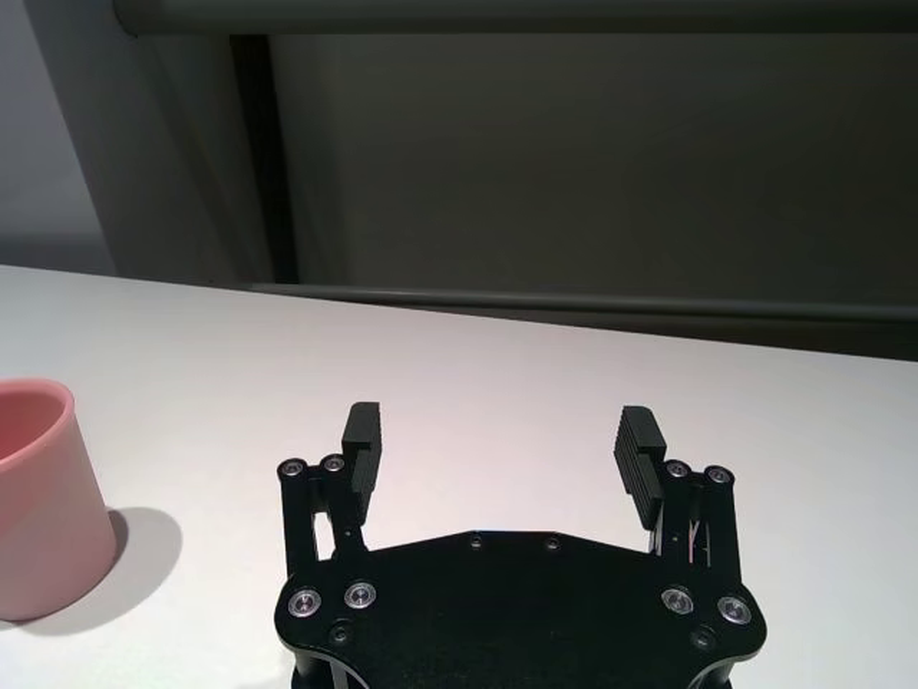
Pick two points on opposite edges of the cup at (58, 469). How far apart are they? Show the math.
Physical size ≈ 9.6 cm
Endpoints: (58, 383), (58, 609)
Apparent size = 609 - 383 = 226 px
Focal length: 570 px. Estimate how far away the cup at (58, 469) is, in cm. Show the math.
Distance = focal length * physical size / apparent size = 570 * 9.6 / 226 = 24.2 cm
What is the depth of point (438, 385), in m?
0.385
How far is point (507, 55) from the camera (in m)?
0.774
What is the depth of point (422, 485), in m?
0.303
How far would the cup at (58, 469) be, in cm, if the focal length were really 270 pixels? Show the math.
Distance = focal length * physical size / apparent size = 270 * 9.6 / 226 = 11.5 cm
